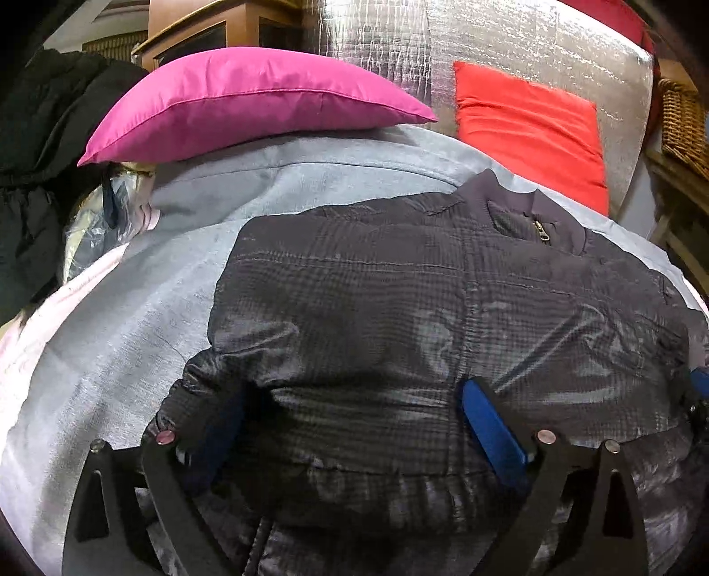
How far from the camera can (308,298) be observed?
5.10 inches

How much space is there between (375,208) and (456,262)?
12.2 cm

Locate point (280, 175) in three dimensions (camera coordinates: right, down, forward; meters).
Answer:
(-0.084, -0.148, 0.281)

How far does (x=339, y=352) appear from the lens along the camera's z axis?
0.108m

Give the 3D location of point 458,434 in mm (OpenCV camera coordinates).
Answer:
(44, 55, 99)

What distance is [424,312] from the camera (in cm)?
12.1

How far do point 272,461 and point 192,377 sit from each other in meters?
0.052

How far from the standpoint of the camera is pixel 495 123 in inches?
16.70

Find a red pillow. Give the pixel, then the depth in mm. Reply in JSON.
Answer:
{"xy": [527, 129], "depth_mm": 403}

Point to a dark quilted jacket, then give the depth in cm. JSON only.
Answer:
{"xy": [377, 301], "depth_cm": 12.6}

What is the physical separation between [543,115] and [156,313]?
2.508 ft

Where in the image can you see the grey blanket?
[111,346]

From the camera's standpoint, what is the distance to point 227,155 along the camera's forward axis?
287 millimetres

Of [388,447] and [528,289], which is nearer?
[388,447]

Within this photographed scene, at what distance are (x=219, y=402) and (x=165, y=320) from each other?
0.126m

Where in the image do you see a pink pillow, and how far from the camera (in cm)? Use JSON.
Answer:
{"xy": [248, 106], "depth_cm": 20.9}

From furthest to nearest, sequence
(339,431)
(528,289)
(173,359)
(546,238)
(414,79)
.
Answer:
1. (414,79)
2. (546,238)
3. (173,359)
4. (528,289)
5. (339,431)

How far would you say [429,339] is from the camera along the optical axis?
0.371 feet

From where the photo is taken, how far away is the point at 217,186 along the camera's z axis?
29.0 centimetres

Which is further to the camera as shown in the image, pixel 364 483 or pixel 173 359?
pixel 173 359

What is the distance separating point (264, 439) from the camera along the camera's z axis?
102 millimetres
